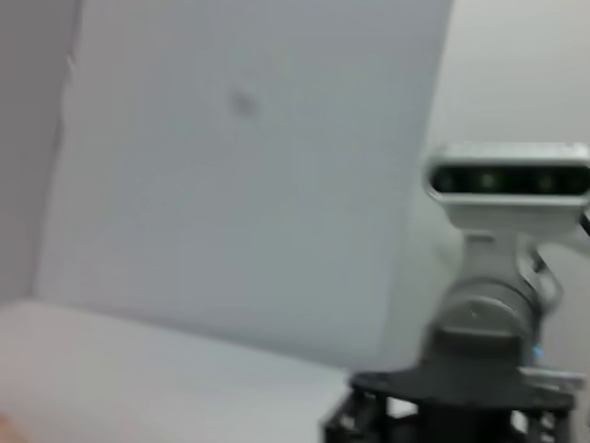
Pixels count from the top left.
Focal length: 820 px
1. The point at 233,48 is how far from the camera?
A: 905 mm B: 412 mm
A
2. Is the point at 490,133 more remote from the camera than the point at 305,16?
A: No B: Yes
B
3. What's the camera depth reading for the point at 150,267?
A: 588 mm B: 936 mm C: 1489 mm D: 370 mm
B
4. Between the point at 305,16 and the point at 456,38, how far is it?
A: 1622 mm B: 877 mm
B
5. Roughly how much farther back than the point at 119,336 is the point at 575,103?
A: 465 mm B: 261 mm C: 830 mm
C
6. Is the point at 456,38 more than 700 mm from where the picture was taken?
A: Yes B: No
A
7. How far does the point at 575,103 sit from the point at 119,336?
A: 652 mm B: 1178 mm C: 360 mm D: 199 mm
B
